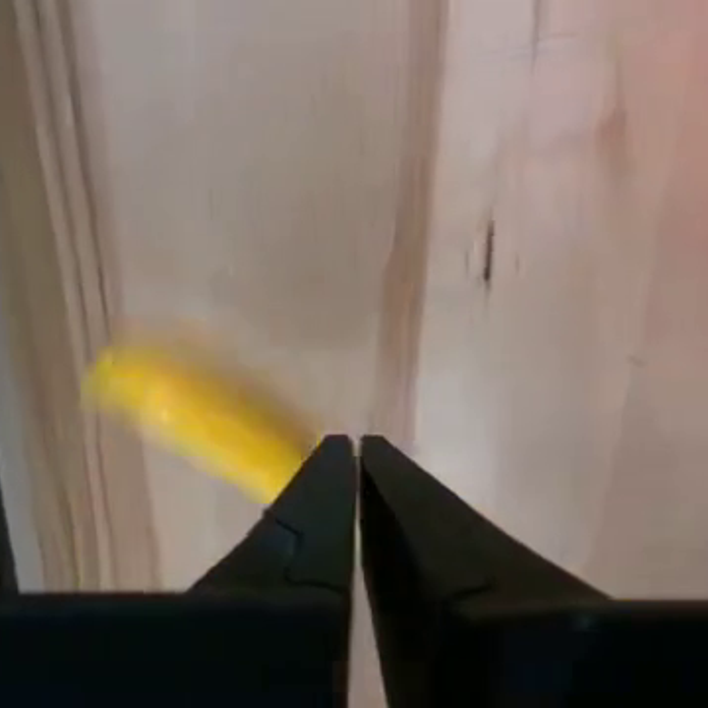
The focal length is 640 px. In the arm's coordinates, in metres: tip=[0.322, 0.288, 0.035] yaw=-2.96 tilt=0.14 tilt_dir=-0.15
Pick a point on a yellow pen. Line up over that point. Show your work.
Yellow pen: at (187, 417)
Spot straight below the gripper: (371, 406)
Offset right in the image ≈ -0.040 m
Offset up in the image ≈ -0.004 m
Image right, in the arm's axes = (cos(yaw), sin(yaw)) = (cos(-2.96), sin(-2.96)) = (-0.984, -0.181)
Image up, in the arm's axes = (-sin(yaw), cos(yaw)) = (0.181, -0.984)
Move = offset right × image right + offset up × image up = -0.040 × (-0.984, -0.181) + (-0.004) × (0.181, -0.984) = (0.039, 0.011) m
Target = tip + move = (0.322, 0.288) + (0.039, 0.011) = (0.361, 0.299) m
Length of the move = √(0.039² + 0.011²) = 0.041 m
Lined up to begin with (within 0.02 m)? 0.041 ≥ 0.02, so no
